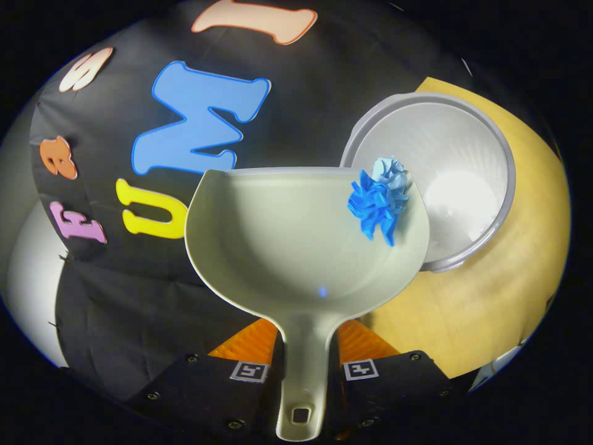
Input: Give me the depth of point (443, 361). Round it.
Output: ~0.23 metres.
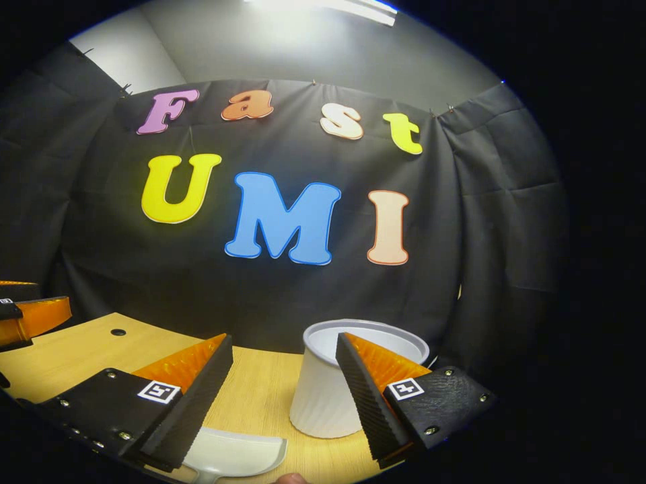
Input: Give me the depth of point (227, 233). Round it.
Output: ~0.53 metres.
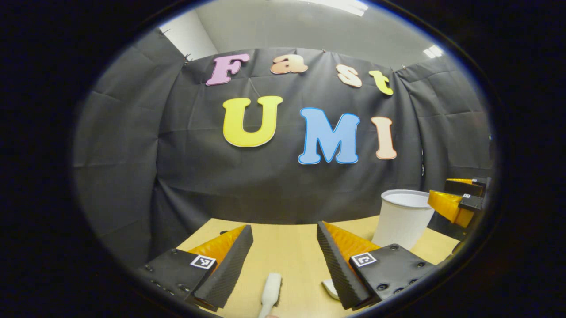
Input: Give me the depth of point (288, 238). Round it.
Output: ~0.57 metres.
